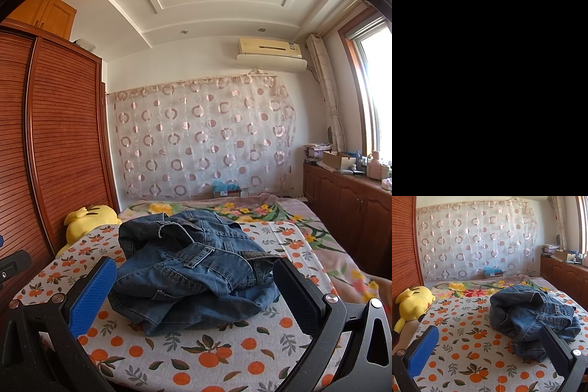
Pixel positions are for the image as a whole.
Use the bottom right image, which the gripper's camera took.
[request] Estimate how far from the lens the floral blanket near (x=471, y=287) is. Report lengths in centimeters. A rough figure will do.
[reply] 132 cm
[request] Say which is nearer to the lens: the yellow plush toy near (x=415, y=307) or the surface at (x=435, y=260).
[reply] the yellow plush toy near (x=415, y=307)
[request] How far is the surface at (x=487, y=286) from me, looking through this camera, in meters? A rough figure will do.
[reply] 1.33 m
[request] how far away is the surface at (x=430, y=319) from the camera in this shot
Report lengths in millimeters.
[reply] 404 mm
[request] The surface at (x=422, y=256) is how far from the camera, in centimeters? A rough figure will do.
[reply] 188 cm
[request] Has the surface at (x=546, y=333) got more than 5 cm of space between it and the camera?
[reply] yep
